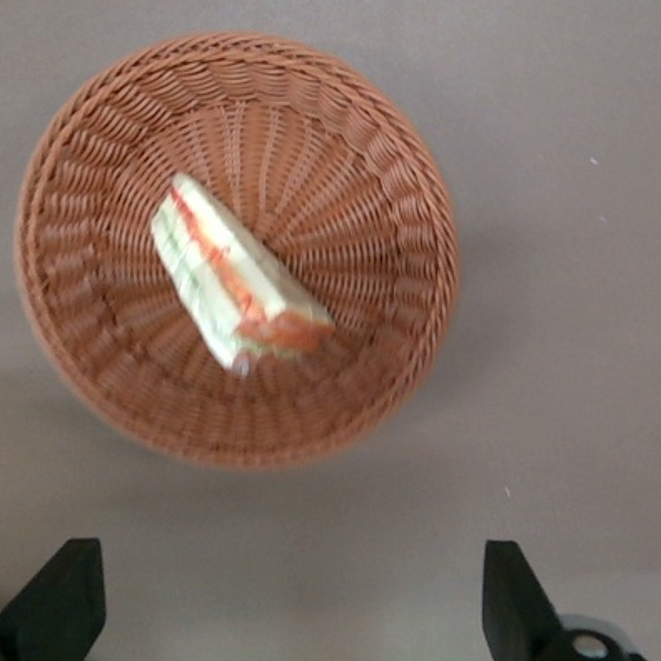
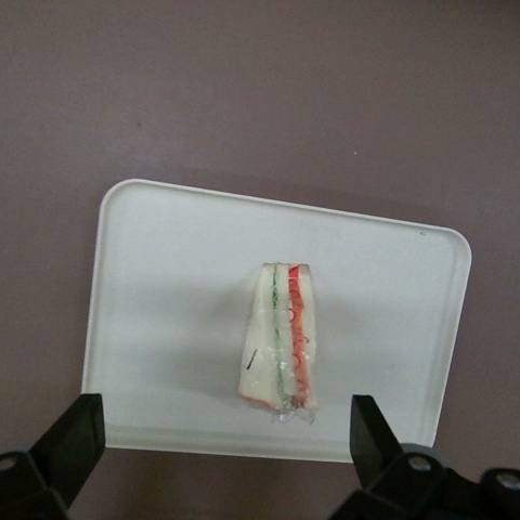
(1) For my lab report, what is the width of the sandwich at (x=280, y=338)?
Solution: 0.068 m
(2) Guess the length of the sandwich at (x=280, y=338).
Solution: 0.142 m
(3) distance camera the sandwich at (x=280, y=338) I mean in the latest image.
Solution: 0.378 m
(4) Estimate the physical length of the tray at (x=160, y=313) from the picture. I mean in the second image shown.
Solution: 0.380 m
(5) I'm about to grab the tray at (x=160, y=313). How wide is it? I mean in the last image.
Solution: 0.266 m
